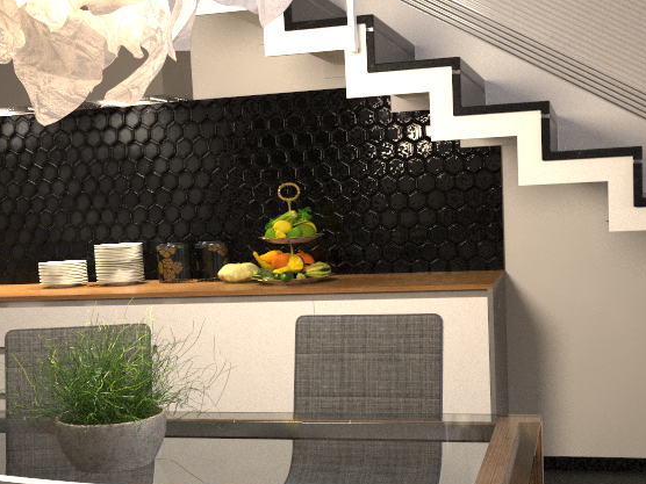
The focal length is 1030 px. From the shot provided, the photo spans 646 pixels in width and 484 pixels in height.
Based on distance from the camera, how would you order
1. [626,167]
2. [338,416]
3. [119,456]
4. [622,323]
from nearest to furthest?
[119,456] → [338,416] → [626,167] → [622,323]

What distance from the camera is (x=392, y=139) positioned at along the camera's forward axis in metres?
4.55

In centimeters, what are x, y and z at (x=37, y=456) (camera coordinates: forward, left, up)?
(226, 64, -48)

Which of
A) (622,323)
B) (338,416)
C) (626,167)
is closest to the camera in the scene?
(338,416)

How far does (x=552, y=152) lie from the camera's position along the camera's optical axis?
11.6 ft

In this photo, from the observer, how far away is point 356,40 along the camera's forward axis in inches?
143

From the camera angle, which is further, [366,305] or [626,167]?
[366,305]

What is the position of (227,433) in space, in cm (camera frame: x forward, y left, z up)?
(240, 23, -45)

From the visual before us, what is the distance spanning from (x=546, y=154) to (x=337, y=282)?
112 cm

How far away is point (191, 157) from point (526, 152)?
1.80 meters

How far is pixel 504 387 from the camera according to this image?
14.2 feet

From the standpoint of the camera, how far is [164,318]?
423 centimetres

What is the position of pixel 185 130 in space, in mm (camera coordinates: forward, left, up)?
(4786, 637, 513)

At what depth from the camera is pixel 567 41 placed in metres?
3.45

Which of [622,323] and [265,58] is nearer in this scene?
[622,323]

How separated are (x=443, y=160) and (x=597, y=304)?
901 millimetres

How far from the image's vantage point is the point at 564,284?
443 centimetres

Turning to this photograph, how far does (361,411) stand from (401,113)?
1.98 meters

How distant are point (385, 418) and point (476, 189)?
2.16 metres

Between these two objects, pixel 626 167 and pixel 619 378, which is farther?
pixel 619 378

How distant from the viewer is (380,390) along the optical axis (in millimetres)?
2856

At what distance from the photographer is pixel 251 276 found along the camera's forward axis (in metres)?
4.46

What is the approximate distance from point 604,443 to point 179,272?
202 centimetres
